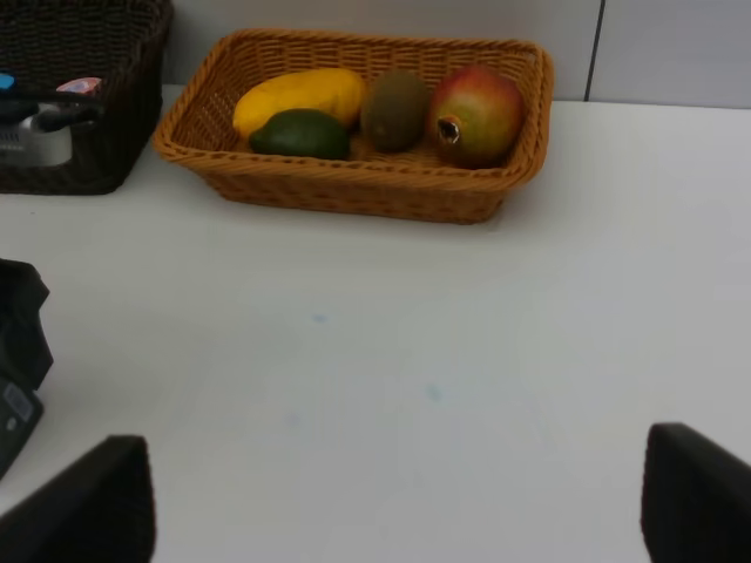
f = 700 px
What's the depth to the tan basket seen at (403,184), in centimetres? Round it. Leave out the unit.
51
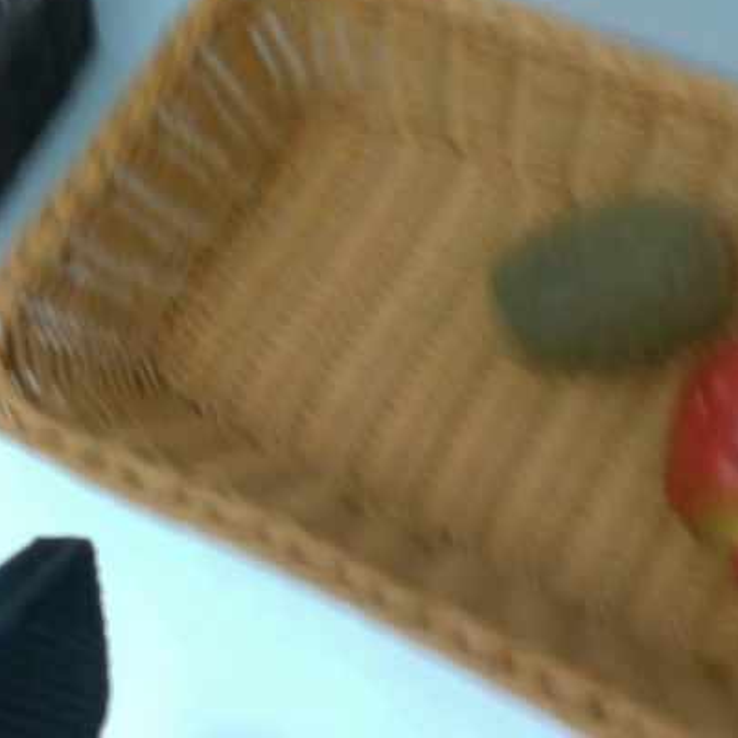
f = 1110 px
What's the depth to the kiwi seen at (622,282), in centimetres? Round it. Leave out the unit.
33
